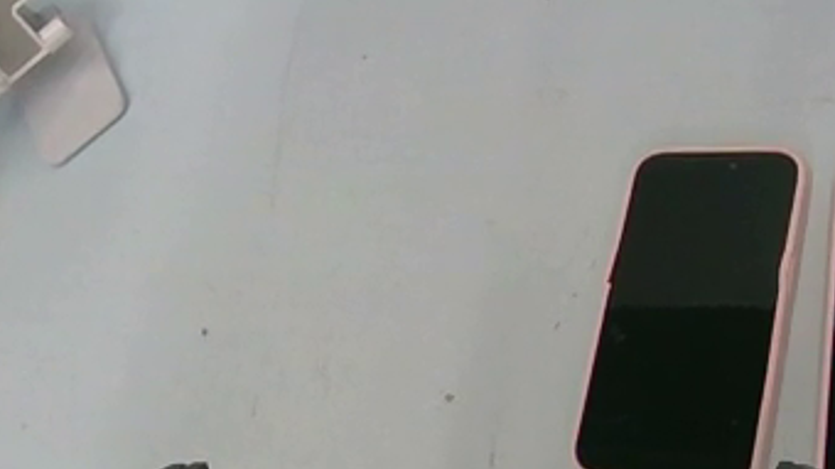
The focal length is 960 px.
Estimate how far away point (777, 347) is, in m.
0.363
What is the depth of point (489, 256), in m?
0.443
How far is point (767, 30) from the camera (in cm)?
42.6
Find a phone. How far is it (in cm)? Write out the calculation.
Location: (683, 376)
Opposite edges: (606, 302), (785, 332)
Apparent size = sqrt((785 - 606)^2 + (332 - 302)^2) = 181 px
Physical size ≈ 7.4 cm
Distance from the camera = focal length * physical size / apparent size = 960 * 7.4 / 181 = 39.2 cm
